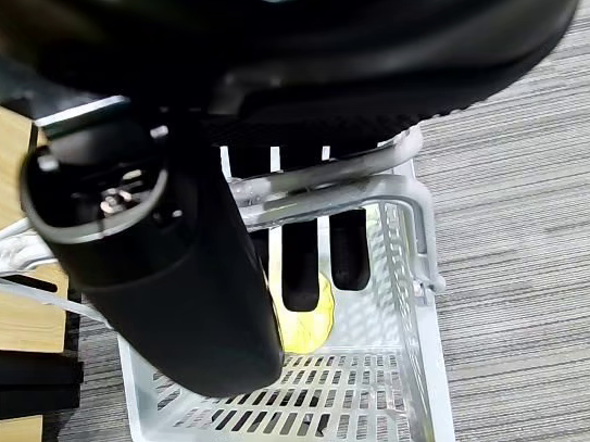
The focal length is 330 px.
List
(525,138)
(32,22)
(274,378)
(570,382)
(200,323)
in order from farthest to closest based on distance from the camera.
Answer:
(525,138)
(570,382)
(274,378)
(200,323)
(32,22)

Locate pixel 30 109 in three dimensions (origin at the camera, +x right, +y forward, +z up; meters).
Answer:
(-0.042, 0.052, 0.018)

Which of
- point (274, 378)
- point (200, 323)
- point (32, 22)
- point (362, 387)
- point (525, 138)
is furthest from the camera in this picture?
point (525, 138)

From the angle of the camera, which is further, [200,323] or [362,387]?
[362,387]

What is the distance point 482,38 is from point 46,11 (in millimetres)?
56

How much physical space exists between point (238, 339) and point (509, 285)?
630 millimetres

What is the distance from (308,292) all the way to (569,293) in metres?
0.626

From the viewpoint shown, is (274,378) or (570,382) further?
(570,382)

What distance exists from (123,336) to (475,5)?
0.082 meters

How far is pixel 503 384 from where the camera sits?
515 mm

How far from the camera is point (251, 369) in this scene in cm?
8.6

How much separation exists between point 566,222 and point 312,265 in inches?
26.63

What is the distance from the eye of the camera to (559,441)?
1.566 feet

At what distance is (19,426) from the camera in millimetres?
451

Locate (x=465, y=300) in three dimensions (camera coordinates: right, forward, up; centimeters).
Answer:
(29.1, 57.3, -13.7)

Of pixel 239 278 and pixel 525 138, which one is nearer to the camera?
pixel 239 278

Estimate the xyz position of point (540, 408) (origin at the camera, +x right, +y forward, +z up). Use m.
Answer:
(0.372, 0.497, -0.286)

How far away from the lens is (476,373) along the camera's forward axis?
526 mm

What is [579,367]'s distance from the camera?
51.4 cm

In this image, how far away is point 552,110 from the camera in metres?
0.706

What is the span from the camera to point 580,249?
23.10 inches

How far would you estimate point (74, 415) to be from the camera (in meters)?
0.564

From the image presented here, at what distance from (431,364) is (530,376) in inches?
16.74
